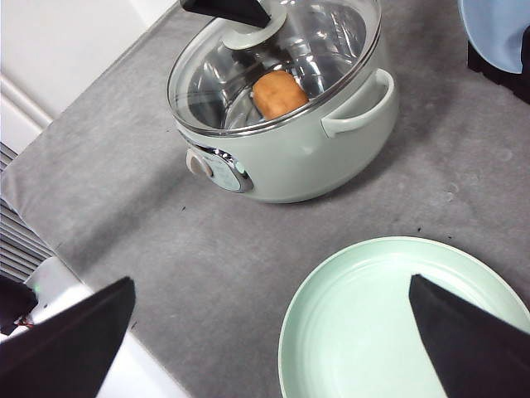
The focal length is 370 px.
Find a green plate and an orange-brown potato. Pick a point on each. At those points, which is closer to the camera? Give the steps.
Green plate: pixel (350, 343), depth ≈ 32.8 cm
Orange-brown potato: pixel (278, 94), depth ≈ 41.2 cm
Depths: 32.8 < 41.2
Closer to the camera: green plate
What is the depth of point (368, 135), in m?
0.360
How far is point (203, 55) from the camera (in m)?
0.471
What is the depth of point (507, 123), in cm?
39.7
